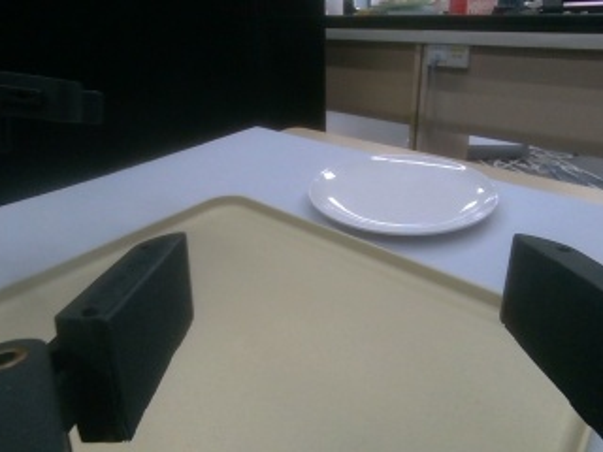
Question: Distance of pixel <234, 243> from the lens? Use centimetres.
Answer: Maybe 38.3cm.

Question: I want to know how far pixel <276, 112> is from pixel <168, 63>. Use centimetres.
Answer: That's roughly 24.1cm.

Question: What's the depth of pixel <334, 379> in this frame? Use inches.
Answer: Around 9.7in.

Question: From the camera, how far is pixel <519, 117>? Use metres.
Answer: Roughly 1.462m from the viewpoint.

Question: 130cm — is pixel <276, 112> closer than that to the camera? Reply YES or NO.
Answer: YES

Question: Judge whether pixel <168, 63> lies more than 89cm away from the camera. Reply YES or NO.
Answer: NO

